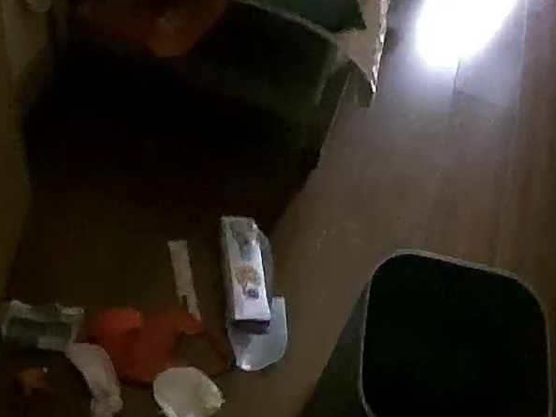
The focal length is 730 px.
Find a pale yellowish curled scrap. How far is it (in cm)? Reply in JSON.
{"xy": [186, 399], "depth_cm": 100.6}
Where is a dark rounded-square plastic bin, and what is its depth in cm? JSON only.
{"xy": [453, 364], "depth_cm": 96.1}
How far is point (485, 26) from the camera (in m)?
1.448
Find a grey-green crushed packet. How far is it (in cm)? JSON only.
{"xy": [39, 324], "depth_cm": 100.3}
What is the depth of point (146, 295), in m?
1.067
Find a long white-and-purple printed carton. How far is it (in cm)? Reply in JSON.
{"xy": [244, 276], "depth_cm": 107.7}
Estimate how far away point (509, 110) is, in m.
1.328
